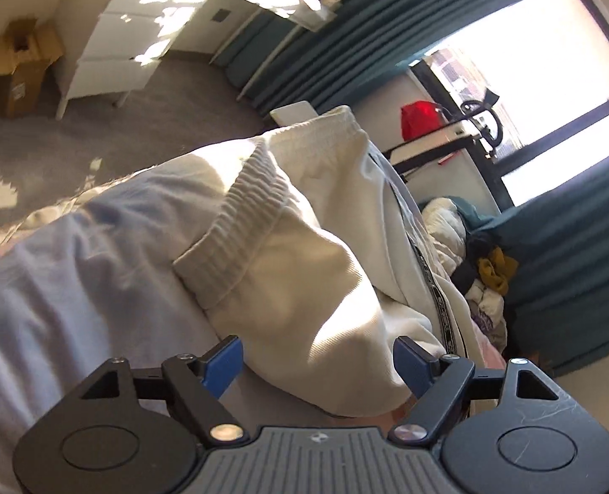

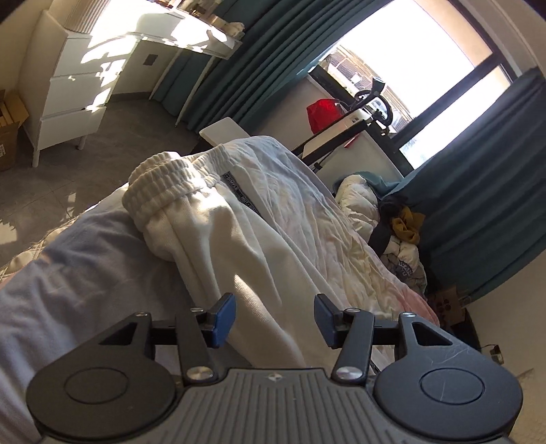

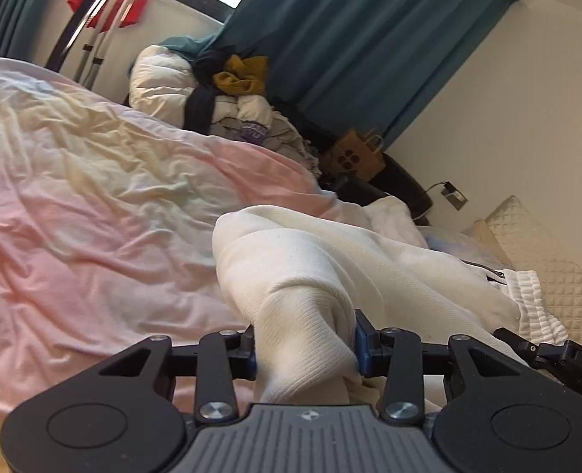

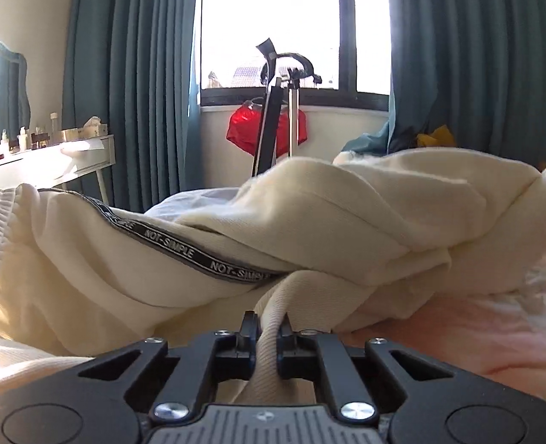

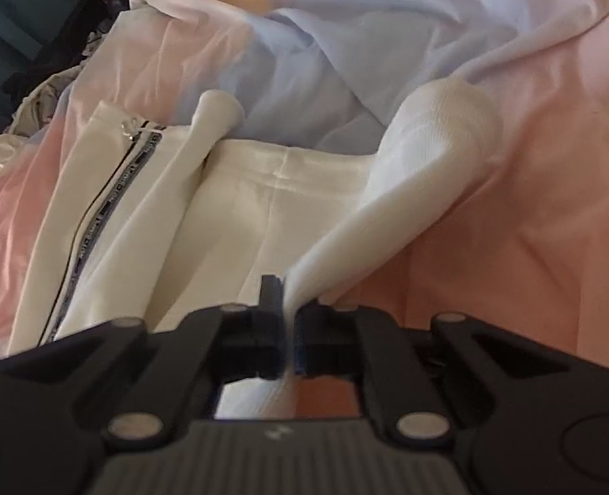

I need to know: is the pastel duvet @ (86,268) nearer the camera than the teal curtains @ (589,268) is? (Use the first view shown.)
yes
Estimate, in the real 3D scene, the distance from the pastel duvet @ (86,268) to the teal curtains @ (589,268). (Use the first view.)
about 2.26 meters
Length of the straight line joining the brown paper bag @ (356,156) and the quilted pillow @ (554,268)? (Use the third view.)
about 1.25 meters
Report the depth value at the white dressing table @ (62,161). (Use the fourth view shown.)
about 1.15 meters
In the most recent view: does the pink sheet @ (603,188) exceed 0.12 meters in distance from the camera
yes
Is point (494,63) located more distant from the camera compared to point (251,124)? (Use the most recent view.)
no
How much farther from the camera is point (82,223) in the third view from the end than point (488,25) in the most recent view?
0.12 meters
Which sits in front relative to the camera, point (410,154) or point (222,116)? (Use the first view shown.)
point (410,154)
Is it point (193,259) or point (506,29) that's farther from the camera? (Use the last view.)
point (193,259)
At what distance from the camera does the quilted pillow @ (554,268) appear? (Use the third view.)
about 1.09 meters
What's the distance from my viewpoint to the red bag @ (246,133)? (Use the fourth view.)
about 1.41 meters
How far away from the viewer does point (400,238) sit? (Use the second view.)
about 1.36 meters
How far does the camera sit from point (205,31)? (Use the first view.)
about 1.42 meters
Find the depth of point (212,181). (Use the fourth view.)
about 1.72 meters
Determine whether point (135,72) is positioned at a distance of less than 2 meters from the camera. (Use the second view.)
yes
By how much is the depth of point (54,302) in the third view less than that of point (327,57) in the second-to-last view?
1.36 meters
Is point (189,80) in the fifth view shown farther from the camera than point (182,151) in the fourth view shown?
no
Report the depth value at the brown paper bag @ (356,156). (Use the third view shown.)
about 1.80 meters
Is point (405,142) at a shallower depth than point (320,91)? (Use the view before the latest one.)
yes
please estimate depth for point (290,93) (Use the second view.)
about 1.57 meters
